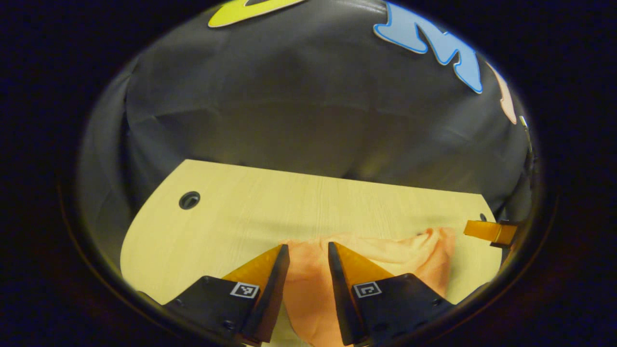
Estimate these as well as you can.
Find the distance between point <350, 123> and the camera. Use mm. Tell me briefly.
It's about 293 mm away.
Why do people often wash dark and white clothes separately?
Dye from the dark clothes can run and stain the white ones.
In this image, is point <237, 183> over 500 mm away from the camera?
No
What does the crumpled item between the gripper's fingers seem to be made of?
It seems to be made of soft fabric.
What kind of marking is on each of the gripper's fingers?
A small black-and-white square marker
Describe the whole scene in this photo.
A wide-angle camera looks past a pair of black and orange gripper fingers toward a pale wood-grain tabletop with a crumpled orange cloth on it. Behind the table hangs a dark sheet-like backdrop with large colored letter shapes on it. The corners of the picture are black.
